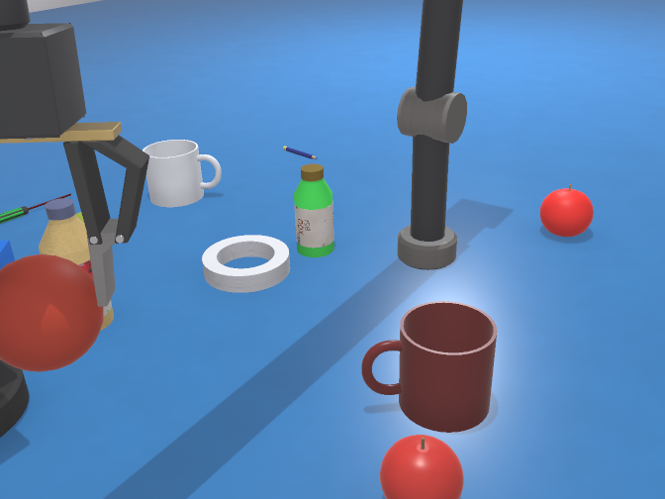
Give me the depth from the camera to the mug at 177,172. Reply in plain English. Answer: Looks like 41.9in.
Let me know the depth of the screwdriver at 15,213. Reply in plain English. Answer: 41.8in or so.
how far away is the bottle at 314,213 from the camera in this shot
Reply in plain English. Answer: Looks like 35.2in.
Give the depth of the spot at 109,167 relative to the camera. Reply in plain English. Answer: It's roughly 49.6in from the lens.
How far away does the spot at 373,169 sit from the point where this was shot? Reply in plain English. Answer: Maybe 47.5in.
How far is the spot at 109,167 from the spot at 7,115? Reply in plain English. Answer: ~37.2in
